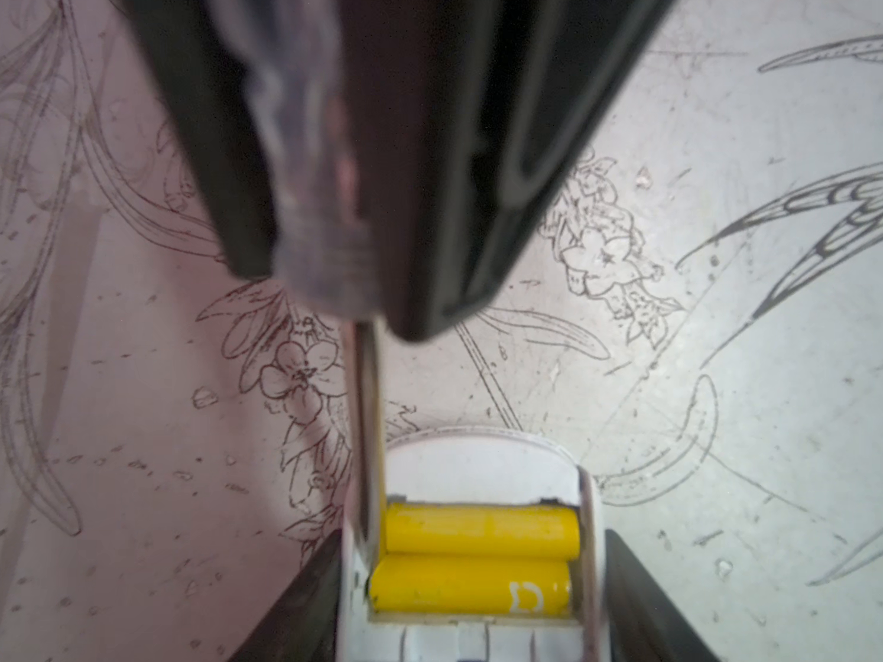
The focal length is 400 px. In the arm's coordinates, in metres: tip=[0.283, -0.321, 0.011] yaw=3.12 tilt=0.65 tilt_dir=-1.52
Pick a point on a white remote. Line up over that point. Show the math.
White remote: pixel (478, 467)
Where the gripper would land: (467, 558)
Gap right in the image: about 0.004 m
Gap up in the image: about 0.020 m
Image right, in the arm's axes = (cos(yaw), sin(yaw)) = (cos(3.12), sin(3.12)) = (-1.000, 0.022)
Image up, in the arm's axes = (-sin(yaw), cos(yaw)) = (-0.022, -1.000)
Move = gap right * image right + gap up * image up = 0.004 * (-1.000, 0.022) + 0.020 * (-0.022, -1.000) = (-0.004, -0.020) m
Goal = tip + move = (0.283, -0.321) + (-0.004, -0.020) = (0.279, -0.341) m
Length of the move = sqrt((-0.004)^2 + (-0.020)^2) = 0.02040 m
Lined up already (within 0.02 m)? 0.02040 >= 0.02, so no
